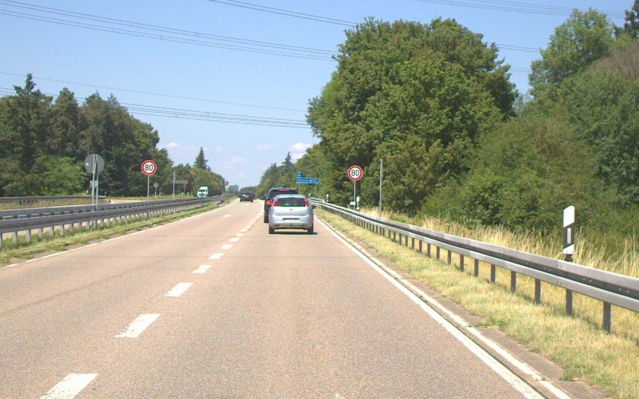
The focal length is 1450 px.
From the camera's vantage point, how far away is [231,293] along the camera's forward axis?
71.6ft

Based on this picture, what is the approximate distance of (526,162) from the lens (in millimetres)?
48141

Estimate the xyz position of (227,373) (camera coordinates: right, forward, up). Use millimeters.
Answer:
(-788, 12355, -1473)

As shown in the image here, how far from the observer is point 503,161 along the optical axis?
48831 mm

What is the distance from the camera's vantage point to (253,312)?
18344 millimetres

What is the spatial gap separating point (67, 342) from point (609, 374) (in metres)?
5.67

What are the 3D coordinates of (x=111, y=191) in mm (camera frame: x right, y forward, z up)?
(-7647, 53226, 277)

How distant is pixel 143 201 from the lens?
64.6 metres

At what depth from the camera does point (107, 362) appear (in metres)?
13.1

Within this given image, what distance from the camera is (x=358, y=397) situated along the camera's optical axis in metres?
10.9

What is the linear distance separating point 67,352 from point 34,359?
27.9 inches

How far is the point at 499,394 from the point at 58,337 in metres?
5.70

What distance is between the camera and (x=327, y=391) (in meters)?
11.3

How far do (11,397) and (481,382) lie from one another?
3780mm

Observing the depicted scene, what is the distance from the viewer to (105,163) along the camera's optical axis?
54.4 meters

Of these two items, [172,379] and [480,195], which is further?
[480,195]

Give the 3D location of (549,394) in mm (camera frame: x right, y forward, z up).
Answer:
(1777, 11177, -1495)

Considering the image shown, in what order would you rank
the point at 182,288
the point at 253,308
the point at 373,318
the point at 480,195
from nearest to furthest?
the point at 373,318 < the point at 253,308 < the point at 182,288 < the point at 480,195

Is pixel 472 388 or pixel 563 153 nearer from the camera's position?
pixel 472 388

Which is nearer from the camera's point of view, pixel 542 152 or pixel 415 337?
pixel 415 337

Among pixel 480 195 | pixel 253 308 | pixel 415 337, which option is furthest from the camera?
pixel 480 195

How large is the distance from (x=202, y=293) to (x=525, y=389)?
10761mm

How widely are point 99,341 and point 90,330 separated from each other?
3.65ft
